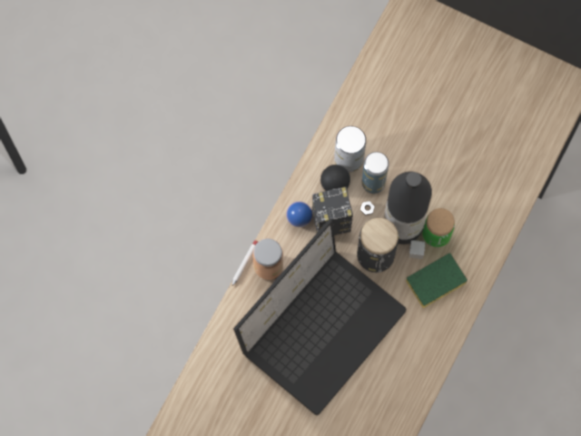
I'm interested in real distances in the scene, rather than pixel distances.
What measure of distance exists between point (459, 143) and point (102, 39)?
142.5 cm

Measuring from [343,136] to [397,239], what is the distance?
0.862ft

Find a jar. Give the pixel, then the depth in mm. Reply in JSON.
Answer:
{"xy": [438, 227], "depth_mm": 3162}

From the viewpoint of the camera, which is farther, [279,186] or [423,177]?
[279,186]

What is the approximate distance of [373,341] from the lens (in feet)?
10.411

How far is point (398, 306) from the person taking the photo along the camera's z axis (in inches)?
125.86

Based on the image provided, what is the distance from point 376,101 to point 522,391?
1.085 m

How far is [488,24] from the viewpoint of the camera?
11.172 ft

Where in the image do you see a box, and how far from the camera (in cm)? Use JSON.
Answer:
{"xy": [332, 210], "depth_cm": 314.4}

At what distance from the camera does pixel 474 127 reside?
131.24 inches

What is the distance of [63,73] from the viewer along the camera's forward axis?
431.1cm

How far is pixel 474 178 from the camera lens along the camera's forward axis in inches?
129.81

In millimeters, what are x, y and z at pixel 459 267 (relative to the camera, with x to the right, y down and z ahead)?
(365, 107, 3210)

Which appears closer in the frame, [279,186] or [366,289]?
[366,289]

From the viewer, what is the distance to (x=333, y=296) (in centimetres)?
320.4

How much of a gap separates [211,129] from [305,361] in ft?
4.129

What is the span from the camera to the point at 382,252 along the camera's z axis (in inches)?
121.76

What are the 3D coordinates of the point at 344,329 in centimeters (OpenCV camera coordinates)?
(11.5, 23.8, 318.2)
